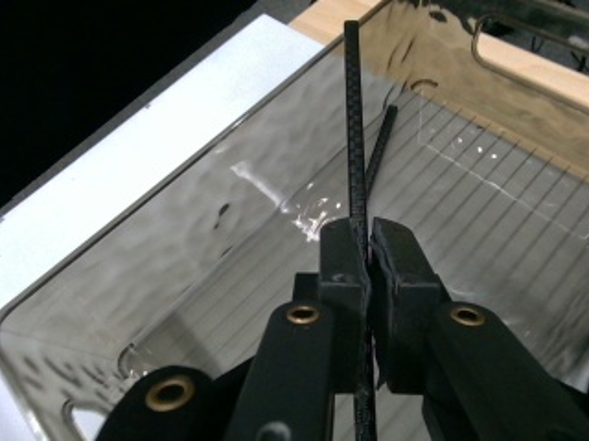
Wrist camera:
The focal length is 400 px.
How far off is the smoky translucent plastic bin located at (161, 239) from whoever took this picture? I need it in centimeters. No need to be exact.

~19 centimeters.

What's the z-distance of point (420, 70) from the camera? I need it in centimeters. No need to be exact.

~26 centimeters.

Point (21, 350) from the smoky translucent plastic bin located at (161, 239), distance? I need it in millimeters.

~65 millimeters.

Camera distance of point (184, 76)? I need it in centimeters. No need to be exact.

~31 centimeters.

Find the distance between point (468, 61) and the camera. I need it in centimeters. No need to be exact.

~23 centimeters.

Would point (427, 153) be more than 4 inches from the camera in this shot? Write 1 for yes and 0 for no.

1

